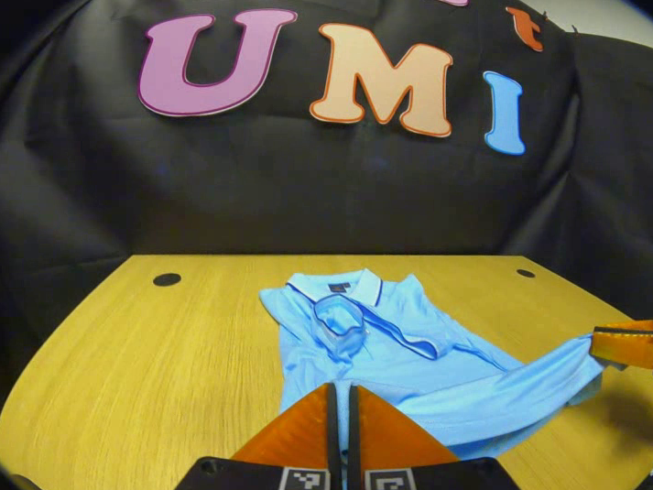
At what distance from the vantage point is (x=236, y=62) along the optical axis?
0.454 m

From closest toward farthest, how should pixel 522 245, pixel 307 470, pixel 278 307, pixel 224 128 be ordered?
pixel 307 470, pixel 278 307, pixel 224 128, pixel 522 245

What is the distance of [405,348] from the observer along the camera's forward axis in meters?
0.312

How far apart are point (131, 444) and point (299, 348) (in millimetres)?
215

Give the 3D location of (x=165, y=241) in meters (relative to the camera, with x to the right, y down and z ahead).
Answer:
(-0.352, -0.016, 0.571)

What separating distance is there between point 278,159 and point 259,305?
1.072 ft

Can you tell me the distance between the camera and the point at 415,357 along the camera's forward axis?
29.6cm

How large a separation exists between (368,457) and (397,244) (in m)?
0.620

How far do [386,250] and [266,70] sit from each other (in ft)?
1.698

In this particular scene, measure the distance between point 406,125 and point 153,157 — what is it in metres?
0.527

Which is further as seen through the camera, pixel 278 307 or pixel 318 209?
pixel 318 209

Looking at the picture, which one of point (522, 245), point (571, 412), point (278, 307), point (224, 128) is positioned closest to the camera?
point (571, 412)

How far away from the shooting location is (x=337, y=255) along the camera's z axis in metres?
0.648

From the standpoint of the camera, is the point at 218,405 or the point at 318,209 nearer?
the point at 218,405

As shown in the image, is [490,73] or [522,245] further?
[522,245]

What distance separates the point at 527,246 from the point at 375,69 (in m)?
0.660

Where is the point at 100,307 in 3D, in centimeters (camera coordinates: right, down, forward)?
(-35.1, 9.6, 34.2)

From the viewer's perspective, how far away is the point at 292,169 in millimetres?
567

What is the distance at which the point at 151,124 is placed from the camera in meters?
0.472

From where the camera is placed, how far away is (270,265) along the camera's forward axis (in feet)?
1.868

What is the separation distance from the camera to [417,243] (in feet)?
2.207

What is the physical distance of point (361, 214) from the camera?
62.5 centimetres

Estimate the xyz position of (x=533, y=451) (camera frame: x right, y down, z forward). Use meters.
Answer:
(0.173, 0.193, 0.138)
